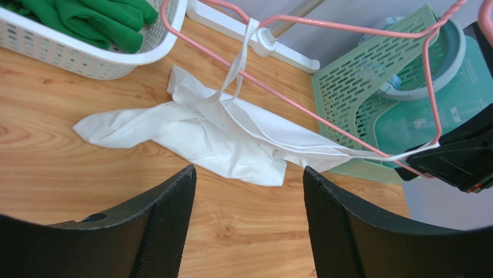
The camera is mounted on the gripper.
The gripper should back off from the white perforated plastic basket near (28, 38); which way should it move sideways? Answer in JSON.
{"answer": "right"}

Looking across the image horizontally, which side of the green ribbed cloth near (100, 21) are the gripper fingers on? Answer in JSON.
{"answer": "right"}

